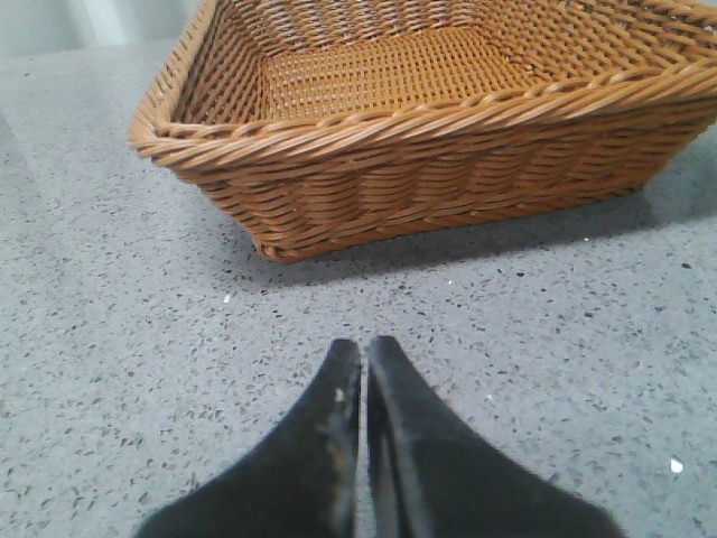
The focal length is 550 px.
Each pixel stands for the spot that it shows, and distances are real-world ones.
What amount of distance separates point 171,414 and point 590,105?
162 millimetres

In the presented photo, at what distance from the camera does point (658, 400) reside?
6.22 inches

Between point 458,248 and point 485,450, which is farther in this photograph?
point 458,248

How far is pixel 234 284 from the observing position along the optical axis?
22.3cm

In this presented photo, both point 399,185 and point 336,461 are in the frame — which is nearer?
point 336,461

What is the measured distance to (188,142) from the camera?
6.83 inches

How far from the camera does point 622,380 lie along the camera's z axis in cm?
16.5

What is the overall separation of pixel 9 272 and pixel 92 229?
4.0 cm

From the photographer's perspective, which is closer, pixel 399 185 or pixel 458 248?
pixel 399 185

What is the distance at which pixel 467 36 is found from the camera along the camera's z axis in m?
0.426

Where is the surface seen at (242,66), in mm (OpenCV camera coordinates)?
(-75, -115, 355)

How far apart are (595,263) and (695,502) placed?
0.094 meters

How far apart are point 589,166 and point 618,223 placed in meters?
0.031

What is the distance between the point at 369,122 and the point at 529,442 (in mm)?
105

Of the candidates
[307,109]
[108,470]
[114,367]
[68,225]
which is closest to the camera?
[108,470]

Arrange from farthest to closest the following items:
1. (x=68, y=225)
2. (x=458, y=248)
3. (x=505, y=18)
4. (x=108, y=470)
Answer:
(x=505, y=18)
(x=68, y=225)
(x=458, y=248)
(x=108, y=470)

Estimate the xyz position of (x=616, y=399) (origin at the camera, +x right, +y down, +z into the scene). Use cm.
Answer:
(7.4, 4.4, 16.0)

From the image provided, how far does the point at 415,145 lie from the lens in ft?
0.597

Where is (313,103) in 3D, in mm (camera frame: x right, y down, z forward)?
(-29, -91, 352)

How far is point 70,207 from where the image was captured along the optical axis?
29.1 centimetres

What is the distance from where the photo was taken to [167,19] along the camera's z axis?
2.061 feet

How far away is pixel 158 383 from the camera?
18.2 centimetres

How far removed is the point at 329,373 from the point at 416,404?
0.055ft
